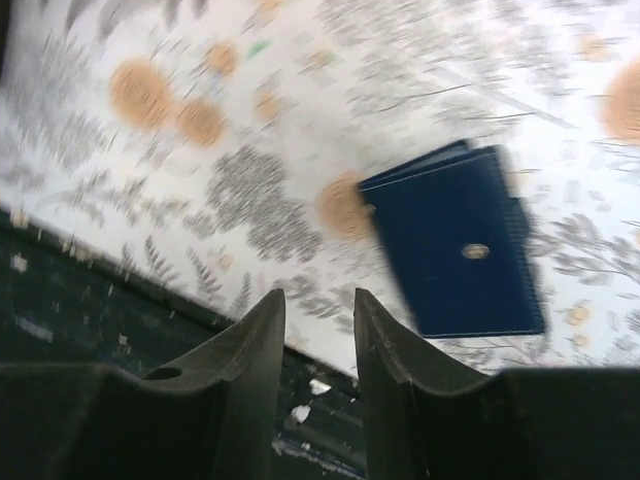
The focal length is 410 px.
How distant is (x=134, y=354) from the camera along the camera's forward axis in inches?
12.24

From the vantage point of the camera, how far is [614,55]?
0.696 ft

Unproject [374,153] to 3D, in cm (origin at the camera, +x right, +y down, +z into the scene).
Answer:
(3.3, -5.1, 24.3)

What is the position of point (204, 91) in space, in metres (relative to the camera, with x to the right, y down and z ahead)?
(-0.070, -0.090, 0.245)

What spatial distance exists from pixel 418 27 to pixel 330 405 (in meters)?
0.259

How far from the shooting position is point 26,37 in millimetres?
249

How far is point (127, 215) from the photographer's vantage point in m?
0.275

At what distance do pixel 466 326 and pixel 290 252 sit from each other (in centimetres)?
11.8

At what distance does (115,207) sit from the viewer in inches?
10.79

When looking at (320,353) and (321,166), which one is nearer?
(321,166)

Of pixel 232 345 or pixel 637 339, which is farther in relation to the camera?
pixel 637 339

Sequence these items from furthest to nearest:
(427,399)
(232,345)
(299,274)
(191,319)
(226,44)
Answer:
(191,319) → (299,274) → (226,44) → (232,345) → (427,399)

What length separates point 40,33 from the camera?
247 millimetres

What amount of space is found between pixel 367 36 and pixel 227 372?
0.209 metres

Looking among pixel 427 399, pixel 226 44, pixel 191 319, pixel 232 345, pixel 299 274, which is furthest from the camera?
pixel 191 319

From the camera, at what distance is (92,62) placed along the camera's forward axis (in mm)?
248

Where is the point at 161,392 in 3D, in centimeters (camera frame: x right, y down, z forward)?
(-1.6, 1.6, 4.1)

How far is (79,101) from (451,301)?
0.855 feet

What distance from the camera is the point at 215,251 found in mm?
274

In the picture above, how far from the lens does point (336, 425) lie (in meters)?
0.307

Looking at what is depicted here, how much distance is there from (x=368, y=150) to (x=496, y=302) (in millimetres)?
113

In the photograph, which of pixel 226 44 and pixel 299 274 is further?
pixel 299 274

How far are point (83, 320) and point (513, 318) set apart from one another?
11.83 inches
